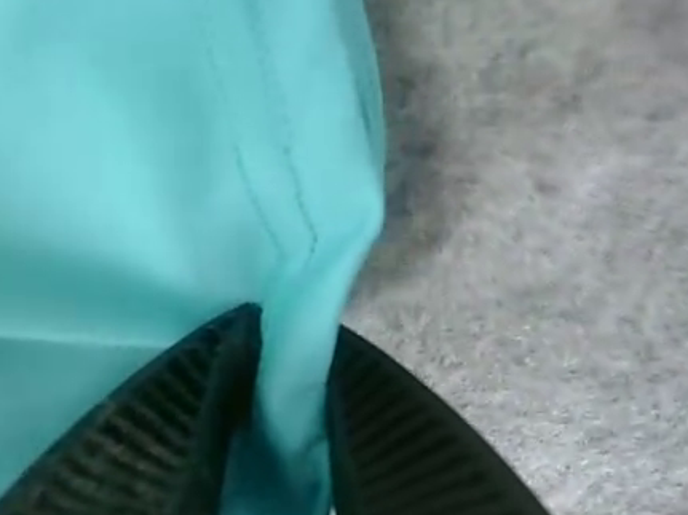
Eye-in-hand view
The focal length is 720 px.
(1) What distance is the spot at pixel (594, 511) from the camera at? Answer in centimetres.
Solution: 19.7 cm.
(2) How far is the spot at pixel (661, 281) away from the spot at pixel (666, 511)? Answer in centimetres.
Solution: 8.8 cm.
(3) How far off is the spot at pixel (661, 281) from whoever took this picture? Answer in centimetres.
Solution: 14.4 cm.
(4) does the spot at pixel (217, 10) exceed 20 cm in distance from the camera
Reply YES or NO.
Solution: NO.
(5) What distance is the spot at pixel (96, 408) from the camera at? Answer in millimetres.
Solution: 101 mm.
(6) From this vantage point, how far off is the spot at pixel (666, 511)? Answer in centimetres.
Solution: 19.9 cm.
